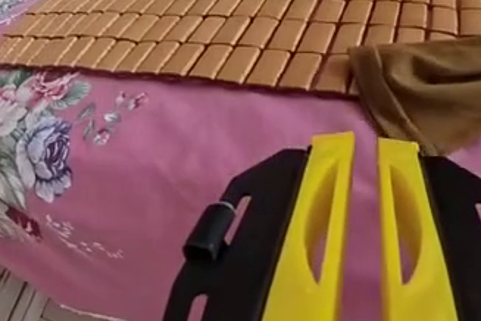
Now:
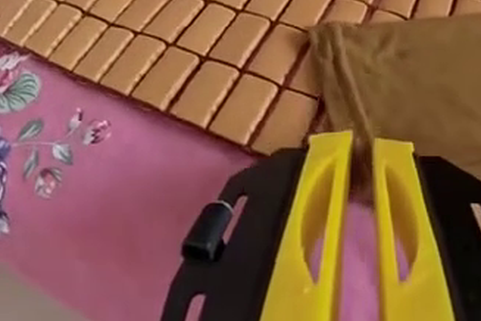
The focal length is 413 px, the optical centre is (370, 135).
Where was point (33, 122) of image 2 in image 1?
[87, 107]
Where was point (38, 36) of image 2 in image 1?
[85, 58]
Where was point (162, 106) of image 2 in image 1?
[183, 74]
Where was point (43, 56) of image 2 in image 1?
[91, 69]
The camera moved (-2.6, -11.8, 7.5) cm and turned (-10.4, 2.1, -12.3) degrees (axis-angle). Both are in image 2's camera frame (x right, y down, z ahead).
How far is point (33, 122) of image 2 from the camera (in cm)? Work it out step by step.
Match in image 1: (87, 107)
Lens distortion: too large to triangulate
Depth by eye ≈ 20.0 cm
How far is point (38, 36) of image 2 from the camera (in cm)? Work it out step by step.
Match in image 1: (85, 58)
Lens distortion: too large to triangulate
Depth by eye ≈ 22.2 cm
